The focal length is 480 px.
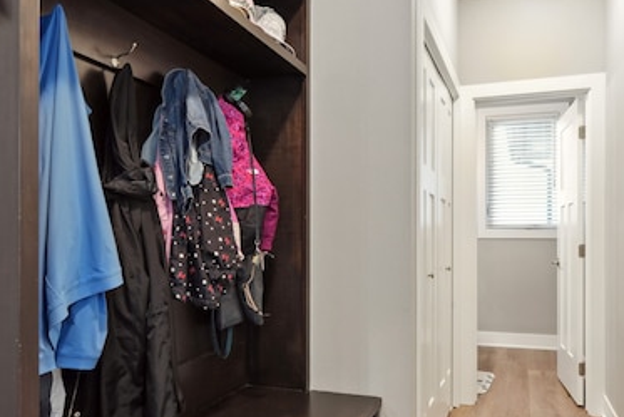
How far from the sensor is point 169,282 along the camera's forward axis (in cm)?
141

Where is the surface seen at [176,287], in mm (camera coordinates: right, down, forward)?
(-372, 225, 1412)

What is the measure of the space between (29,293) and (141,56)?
84 centimetres

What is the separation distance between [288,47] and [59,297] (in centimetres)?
115

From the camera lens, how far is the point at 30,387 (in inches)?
33.2

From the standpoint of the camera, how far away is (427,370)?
2144mm

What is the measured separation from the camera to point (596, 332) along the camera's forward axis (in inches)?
106

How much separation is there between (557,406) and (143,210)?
9.13ft

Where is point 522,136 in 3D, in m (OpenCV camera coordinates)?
(2.04, -0.69, 4.45)

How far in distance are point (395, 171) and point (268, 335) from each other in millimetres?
800

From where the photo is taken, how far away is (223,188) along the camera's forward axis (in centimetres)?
152

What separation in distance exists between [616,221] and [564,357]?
1.25 m

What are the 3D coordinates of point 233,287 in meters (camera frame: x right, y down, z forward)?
(-0.25, 0.26, 1.63)

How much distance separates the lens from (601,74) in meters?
2.73

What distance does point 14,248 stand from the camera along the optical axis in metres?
0.84

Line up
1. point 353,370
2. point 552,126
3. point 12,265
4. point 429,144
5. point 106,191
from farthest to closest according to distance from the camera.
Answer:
point 552,126, point 429,144, point 353,370, point 106,191, point 12,265

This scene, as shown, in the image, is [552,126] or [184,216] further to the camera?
[552,126]

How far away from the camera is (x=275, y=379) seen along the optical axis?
188cm

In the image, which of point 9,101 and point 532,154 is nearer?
point 9,101

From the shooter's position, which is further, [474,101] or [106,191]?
[474,101]

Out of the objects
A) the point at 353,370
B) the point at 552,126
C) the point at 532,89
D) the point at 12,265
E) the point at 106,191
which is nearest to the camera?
the point at 12,265

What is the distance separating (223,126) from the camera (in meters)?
1.53

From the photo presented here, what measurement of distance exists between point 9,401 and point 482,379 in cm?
324
